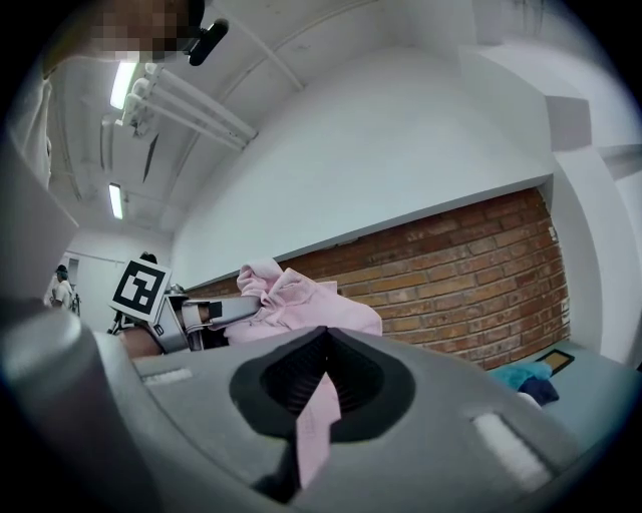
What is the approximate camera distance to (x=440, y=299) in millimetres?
491

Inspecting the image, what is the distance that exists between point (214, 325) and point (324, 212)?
0.589 metres

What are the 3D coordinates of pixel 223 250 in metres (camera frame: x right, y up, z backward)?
(-0.847, 0.015, -1.134)

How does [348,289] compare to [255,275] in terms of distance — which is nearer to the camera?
[255,275]

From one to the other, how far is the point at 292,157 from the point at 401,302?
1004 millimetres

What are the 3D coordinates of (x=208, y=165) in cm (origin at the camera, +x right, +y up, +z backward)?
(-168.2, 125.9, -170.2)

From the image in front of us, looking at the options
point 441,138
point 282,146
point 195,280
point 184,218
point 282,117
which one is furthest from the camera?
point 184,218

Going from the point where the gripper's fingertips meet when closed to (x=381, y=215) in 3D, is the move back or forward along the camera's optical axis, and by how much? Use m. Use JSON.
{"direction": "forward", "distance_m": 0.423}

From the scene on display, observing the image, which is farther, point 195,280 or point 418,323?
point 195,280

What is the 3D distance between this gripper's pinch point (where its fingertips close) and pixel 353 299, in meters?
0.604

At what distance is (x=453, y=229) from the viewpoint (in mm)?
499

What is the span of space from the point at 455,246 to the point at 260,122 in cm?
202.8

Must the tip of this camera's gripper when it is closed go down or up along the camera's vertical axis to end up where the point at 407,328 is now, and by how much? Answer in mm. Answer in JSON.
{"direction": "down", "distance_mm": 253}

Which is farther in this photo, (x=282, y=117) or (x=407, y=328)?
(x=282, y=117)

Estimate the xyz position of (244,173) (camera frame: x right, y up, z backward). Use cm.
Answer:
(-72.0, 70.9, -118.2)

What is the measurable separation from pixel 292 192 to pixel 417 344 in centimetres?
93.9

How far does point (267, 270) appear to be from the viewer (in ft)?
0.750

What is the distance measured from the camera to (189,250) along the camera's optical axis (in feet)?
5.925

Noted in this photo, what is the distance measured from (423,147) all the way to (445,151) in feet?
0.291

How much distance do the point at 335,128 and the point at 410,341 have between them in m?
1.121

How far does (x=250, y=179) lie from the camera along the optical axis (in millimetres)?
1093

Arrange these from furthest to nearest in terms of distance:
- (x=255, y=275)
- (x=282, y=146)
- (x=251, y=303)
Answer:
1. (x=282, y=146)
2. (x=255, y=275)
3. (x=251, y=303)

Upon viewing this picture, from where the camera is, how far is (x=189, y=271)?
168.4 cm

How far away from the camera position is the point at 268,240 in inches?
32.82

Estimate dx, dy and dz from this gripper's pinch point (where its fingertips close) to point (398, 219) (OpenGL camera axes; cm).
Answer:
(28.3, 17.5, -42.0)

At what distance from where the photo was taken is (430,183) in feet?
1.476

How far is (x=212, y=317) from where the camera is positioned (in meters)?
0.158
